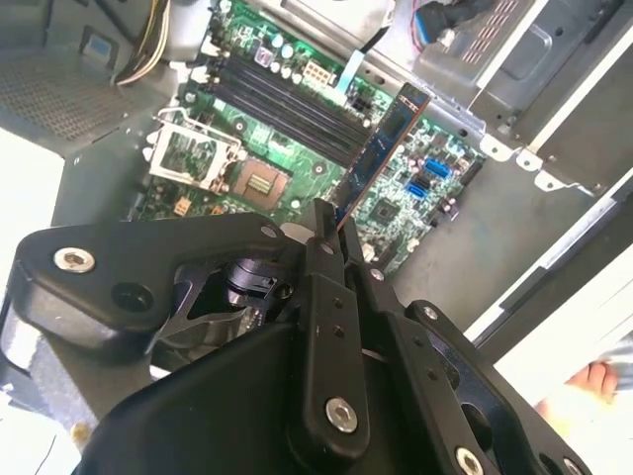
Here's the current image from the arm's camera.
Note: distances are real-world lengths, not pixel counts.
Please give distance of point (249, 261) from point (326, 328). Round it. Don't use digits. three centimetres
Identify the one closer to the camera: point (456, 53) or point (249, 261). point (249, 261)
Which one is closer to the lens, point (204, 242) or point (126, 175), in this image? point (204, 242)
Range to point (92, 86)? Round it. Don't use digits. twenty-seven centimetres
Estimate how far from the lens point (431, 123) is. Round it. Don't use digits. thirty-two centimetres
Camera-to-point (326, 328) range? Round it. Don't use digits. eight centimetres
